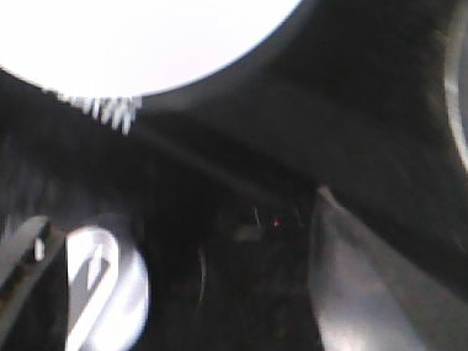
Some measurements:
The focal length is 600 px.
After turning this image 90 degrees to the right, is the silver knob in the bottom or top half? Top.
Which border of the image, left or right, is farther from the silver knob? Right.
